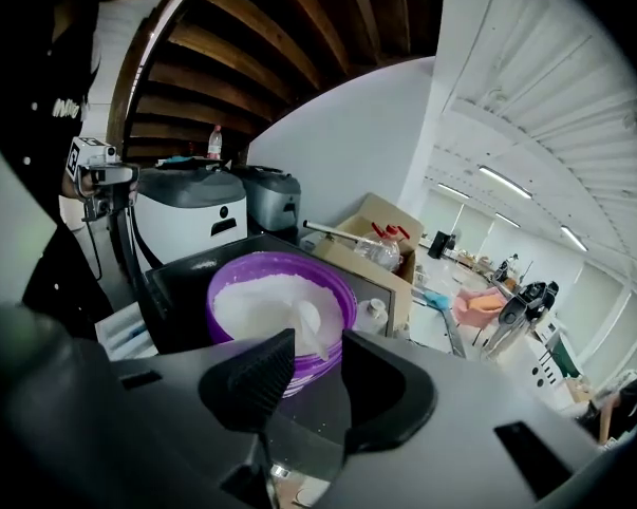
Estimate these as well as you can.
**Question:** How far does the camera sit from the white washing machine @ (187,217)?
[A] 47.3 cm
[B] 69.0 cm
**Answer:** [A] 47.3 cm

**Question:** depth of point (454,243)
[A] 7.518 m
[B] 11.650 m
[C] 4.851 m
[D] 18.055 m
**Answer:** [C] 4.851 m

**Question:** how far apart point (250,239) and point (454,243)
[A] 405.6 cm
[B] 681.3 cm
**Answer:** [B] 681.3 cm

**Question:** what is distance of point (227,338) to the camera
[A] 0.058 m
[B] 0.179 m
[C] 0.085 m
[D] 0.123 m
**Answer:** [D] 0.123 m

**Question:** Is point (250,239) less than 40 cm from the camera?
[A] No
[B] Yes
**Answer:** [A] No

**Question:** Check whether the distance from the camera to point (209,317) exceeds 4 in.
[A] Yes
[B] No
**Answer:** [A] Yes

